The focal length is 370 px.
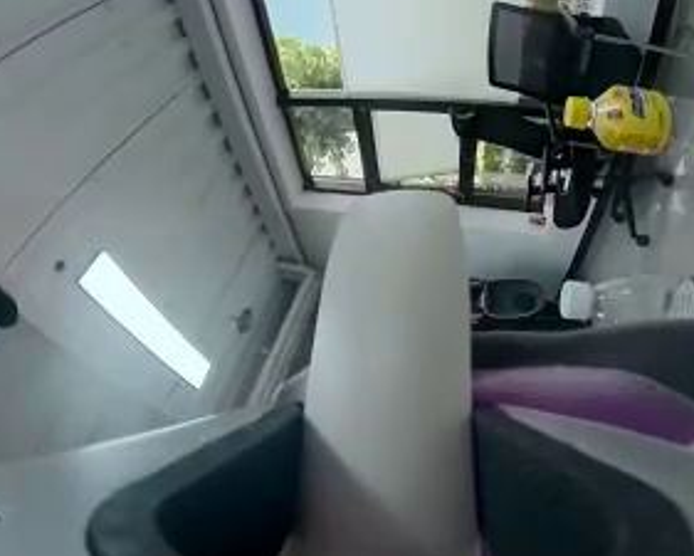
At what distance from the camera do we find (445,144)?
2.724 meters

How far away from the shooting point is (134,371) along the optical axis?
2.287m

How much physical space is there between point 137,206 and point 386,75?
190.9 centimetres

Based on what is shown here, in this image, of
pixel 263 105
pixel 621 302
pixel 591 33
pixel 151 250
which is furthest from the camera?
pixel 263 105

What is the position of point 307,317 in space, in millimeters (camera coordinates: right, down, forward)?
(-419, 421, 3946)

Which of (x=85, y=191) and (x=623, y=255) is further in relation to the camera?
(x=623, y=255)

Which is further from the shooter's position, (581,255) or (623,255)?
(581,255)

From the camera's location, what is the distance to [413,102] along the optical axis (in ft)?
7.975

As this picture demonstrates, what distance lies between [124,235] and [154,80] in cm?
98.1

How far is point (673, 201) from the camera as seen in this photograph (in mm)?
1373

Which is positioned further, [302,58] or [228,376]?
[228,376]

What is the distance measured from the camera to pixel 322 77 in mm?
2582

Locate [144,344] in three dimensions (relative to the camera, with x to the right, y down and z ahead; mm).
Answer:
(-1100, 380, 1929)

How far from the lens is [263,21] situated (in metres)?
2.292

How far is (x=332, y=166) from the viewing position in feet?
10.867

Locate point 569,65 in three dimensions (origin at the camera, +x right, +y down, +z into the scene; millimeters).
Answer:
(1066, -1006, 1408)

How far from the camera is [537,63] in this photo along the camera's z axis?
1.492 metres

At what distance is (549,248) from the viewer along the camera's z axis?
2854 mm

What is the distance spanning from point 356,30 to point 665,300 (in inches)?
102.14

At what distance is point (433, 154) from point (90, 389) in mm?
2920

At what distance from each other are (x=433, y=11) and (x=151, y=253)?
2409 mm

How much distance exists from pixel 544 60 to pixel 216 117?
2.319 m

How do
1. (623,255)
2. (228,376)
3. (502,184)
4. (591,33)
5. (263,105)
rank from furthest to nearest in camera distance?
1. (228,376)
2. (502,184)
3. (263,105)
4. (623,255)
5. (591,33)
